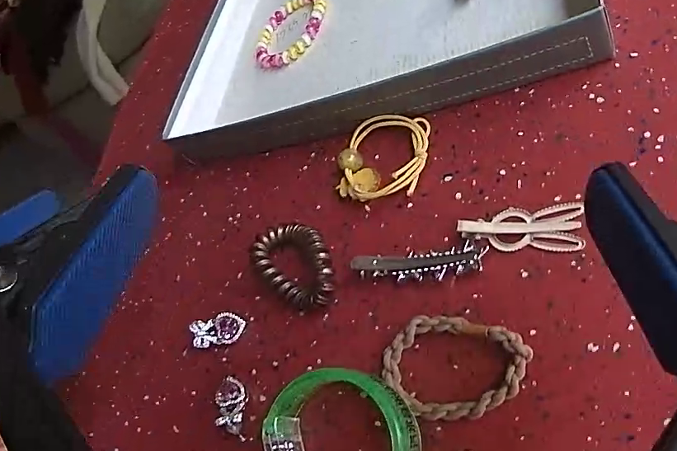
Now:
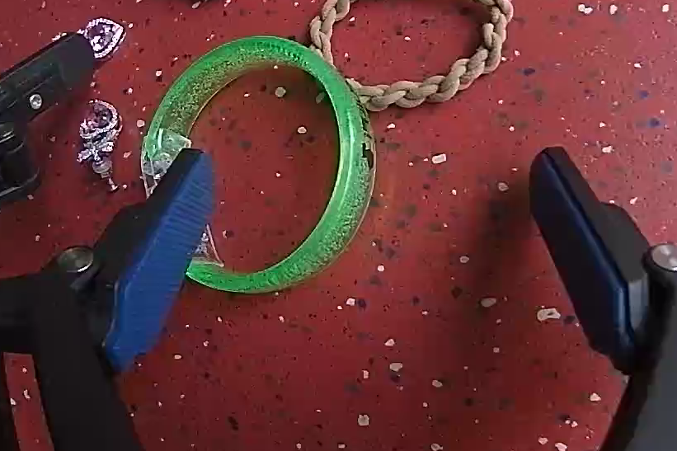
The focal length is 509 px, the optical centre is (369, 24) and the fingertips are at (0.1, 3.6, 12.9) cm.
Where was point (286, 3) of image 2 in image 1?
[369, 326]
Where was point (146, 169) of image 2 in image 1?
[266, 439]
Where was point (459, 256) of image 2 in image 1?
out of view
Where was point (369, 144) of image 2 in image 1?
out of view
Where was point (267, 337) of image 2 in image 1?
out of view
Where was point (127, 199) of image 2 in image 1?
out of view
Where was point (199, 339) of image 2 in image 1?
out of view
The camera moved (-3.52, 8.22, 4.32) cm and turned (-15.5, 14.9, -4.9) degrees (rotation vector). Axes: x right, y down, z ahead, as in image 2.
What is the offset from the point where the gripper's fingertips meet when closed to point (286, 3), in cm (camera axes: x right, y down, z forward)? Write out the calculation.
Same point in image 1: (369, 326)
Lens distortion: too large to triangulate
Depth ≈ 17.5 cm
Right of the camera = (x - centre x) × depth / focal length = (286 - 369) × 17.5 / 509 = -2.9 cm
Down from the camera = (y - centre y) × depth / focal length = (3 - 24) × 17.5 / 509 = -0.7 cm
Offset = (right, down, depth) - fingertips = (-2.9, -0.7, 17.5) - (0.1, 3.6, 12.9) = (-3.0, -4.3, 4.6) cm
Is that point where the fingertips would close? no
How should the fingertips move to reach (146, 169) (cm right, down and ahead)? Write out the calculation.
Same point in image 1: (266, 439)
Lens distortion: too large to triangulate
Depth ≈ 14.1 cm
Right of the camera ≈ -6.9 cm
Down from the camera ≈ 4.4 cm
Offset = (right, down, depth) - fingertips = (-6.9, 4.4, 14.1) - (0.1, 3.6, 12.9) = (-7.0, 0.8, 1.2) cm
Is that point where the fingertips would close? no
